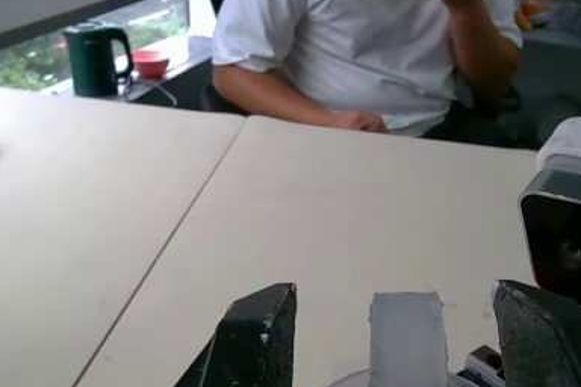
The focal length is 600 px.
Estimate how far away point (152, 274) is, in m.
0.435
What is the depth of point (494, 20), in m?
1.025
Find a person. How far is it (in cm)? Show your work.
Pixel: (368, 6)
Edges: (218, 15), (513, 15)
Apparent span = 513 - 218 = 295 px
Real span ≈ 51.4 cm
Depth = focal length · real span / apparent span = 600 · 51.4 / 295 = 104.5 cm
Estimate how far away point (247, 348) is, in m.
0.075
